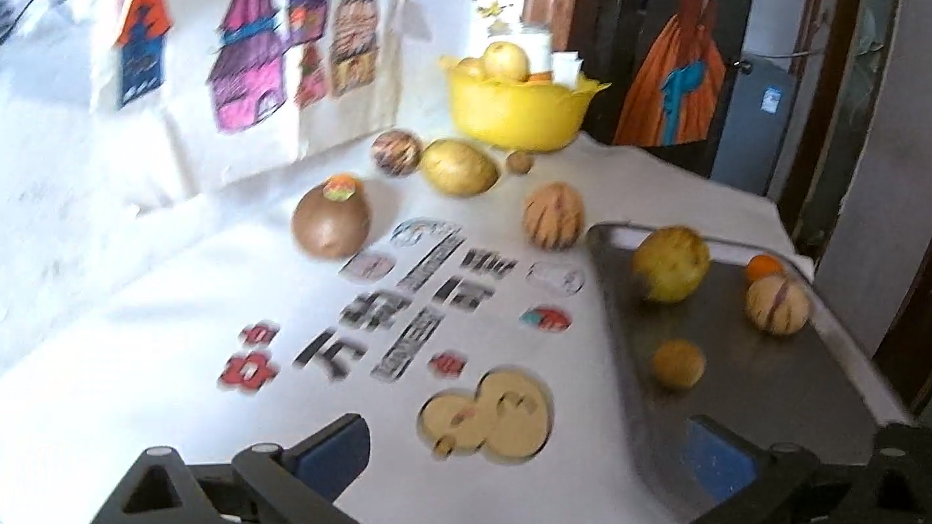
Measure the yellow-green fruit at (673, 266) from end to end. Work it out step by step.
True size ~ 5.1 cm
Edges: (658, 230), (686, 297)
Apparent size = sqrt((686 - 658)**2 + (297 - 230)**2) = 73 px
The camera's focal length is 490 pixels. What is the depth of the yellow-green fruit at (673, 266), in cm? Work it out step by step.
Depth = focal length * true size / apparent size = 490 * 5.1 / 73 = 34.2 cm
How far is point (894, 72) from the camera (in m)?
1.146
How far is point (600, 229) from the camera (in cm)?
41.2
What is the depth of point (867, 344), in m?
1.132
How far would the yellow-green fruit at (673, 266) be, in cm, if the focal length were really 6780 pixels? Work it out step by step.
Depth = focal length * true size / apparent size = 6780 * 5.1 / 73 = 473.7 cm
